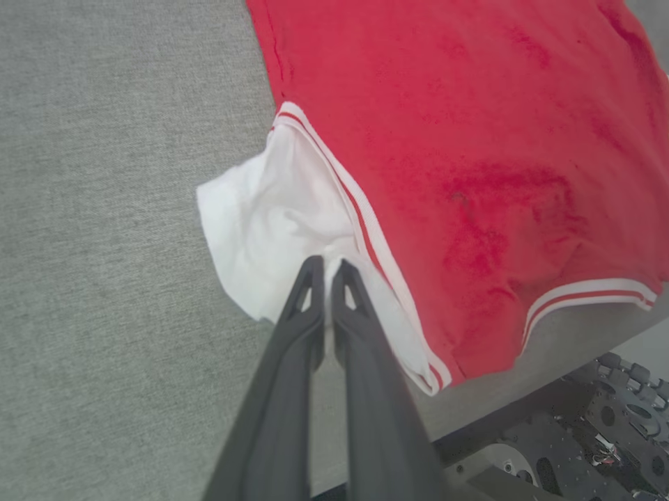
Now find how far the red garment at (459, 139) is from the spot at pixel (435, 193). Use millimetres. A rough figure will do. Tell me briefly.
~42 mm
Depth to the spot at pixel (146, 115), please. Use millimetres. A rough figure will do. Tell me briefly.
Approximately 172 mm.
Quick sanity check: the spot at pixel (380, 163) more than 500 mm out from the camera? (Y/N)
N.
